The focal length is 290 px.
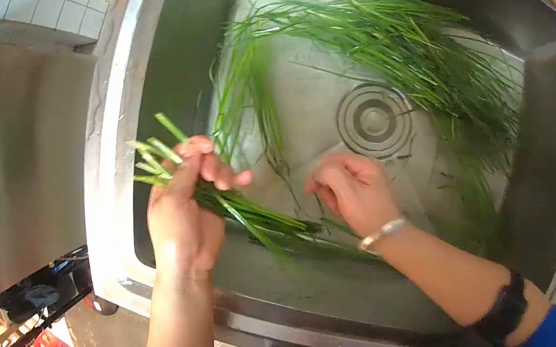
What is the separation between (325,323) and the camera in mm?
261

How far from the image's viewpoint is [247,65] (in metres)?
0.384

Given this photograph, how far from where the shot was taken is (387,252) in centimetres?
23.5

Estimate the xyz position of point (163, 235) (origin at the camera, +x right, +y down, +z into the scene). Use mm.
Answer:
(-88, 44, 202)

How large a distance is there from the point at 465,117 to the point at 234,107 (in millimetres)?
329

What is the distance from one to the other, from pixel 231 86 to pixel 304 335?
33.5 cm

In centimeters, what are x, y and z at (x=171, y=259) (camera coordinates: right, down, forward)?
(-8.3, 6.3, 20.1)

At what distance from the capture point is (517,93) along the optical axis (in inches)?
12.35

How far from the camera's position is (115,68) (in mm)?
262

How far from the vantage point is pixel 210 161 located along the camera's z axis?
23.7 centimetres

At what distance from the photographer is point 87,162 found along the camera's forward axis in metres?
0.279

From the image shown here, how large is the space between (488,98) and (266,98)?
325 millimetres

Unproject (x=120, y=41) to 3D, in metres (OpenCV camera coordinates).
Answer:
(-0.172, -0.154, 0.256)

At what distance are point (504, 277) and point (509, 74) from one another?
319mm

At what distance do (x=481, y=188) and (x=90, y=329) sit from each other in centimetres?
210.6

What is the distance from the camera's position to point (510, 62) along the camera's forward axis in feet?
1.024

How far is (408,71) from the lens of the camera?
34.3 centimetres
